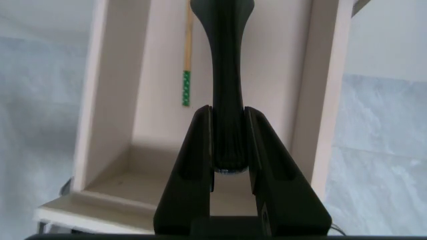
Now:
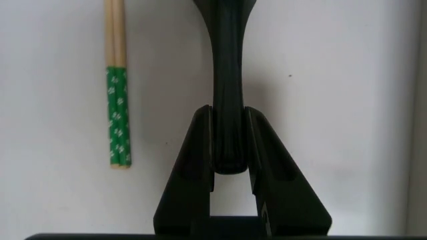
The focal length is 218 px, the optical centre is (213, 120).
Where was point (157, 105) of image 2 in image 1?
[201, 89]
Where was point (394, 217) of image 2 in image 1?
[290, 141]
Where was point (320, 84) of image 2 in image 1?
[264, 86]
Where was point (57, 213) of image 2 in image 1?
[161, 127]
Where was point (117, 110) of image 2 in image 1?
[187, 90]
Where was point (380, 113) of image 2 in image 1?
[288, 99]
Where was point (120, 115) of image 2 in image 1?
[188, 92]
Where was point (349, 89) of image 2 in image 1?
[275, 88]
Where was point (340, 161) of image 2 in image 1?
[271, 117]
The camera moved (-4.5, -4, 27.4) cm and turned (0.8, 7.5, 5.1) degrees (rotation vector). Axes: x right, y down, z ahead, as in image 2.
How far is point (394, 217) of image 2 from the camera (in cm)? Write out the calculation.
Match in image 1: (290, 141)
Lens distortion: small
With the camera's turn undone = (290, 141) rotated by (-0.8, -7.5, -5.1) degrees = (261, 138)
Disparity in x = 261 - 394 = -133 px
Pixels from centre = 261 - 213 = 48 px
Depth = (focal length × move right - pixels from centre × move ahead) / disparity = (218 × (-4.5) - 48 × 27.4) / (-133) = (-981 - 1315.2) / (-133) = -2296.2 / (-133) = 17.3 cm
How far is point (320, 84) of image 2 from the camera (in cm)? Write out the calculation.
Match in image 1: (264, 86)
Lens distortion: small
With the camera's turn undone = (264, 86) rotated by (-0.8, -7.5, -5.1) degrees = (232, 87)
Disparity in x = 232 - 320 = -88 px
Pixels from centre = 232 - 213 = 19 px
Depth = (focal length × move right - pixels from centre × move ahead) / disparity = (218 × (-4.5) - 19 × 27.4) / (-88) = (-981 - 520.6) / (-88) = -1501.6 / (-88) = 17.1 cm
